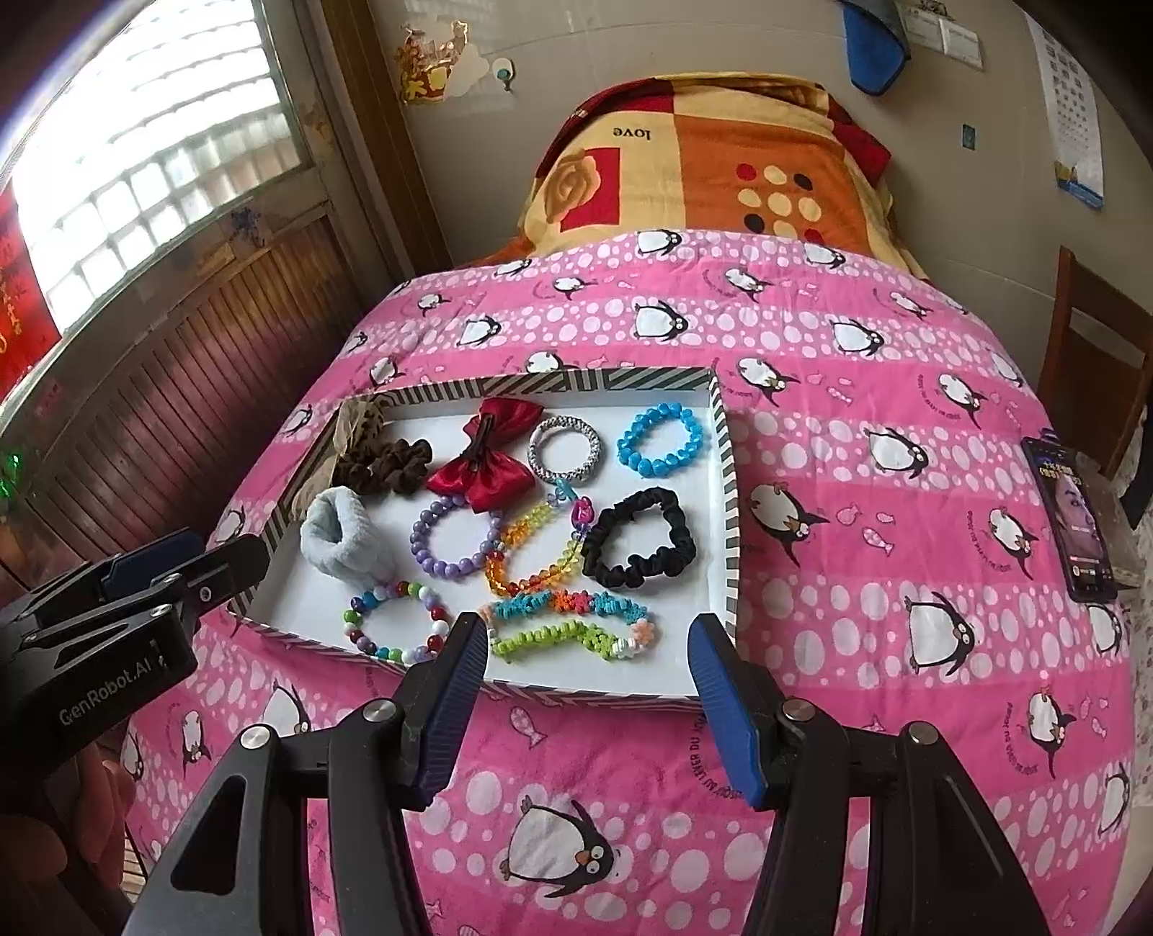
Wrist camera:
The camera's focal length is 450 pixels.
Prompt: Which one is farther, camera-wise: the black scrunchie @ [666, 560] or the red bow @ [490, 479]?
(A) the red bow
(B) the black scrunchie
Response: A

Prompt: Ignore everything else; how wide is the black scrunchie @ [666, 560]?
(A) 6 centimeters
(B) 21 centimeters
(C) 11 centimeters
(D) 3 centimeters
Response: A

